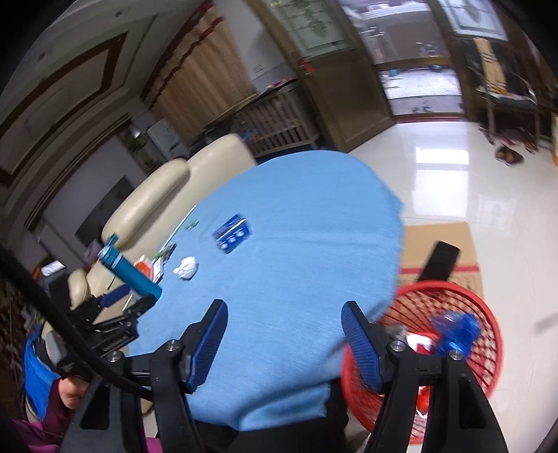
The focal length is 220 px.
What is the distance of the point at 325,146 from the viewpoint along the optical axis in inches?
84.72

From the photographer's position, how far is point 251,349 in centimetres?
30.3

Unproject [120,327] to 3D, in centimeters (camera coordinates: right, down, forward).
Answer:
(-17.6, 9.0, 17.2)

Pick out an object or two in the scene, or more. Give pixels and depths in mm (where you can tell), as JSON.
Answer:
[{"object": "round table", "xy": [296, 264], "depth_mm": 383}, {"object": "royal-blue packet", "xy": [232, 234], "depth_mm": 507}, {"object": "white crumpled tissue", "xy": [186, 267], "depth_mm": 506}, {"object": "red lattice basket", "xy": [488, 334]}, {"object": "teal tube", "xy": [130, 270], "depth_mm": 490}]

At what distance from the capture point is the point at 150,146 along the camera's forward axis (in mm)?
3730

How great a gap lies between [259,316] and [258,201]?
38.9 cm

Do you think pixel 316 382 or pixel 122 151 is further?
pixel 122 151

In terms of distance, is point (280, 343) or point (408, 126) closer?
point (280, 343)

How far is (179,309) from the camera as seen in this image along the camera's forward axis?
0.464 meters

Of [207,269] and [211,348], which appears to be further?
[207,269]

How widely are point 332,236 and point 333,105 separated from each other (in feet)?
6.013

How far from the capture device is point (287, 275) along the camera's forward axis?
1.234 ft

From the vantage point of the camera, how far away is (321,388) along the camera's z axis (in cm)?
26.4

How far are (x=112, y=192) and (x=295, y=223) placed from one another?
4503mm

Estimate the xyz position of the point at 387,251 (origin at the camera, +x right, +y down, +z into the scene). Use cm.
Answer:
(16.6, 1.0, 31.1)

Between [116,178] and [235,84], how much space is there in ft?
9.917

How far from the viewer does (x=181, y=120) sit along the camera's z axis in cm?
349.8

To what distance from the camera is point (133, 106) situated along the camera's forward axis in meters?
3.197
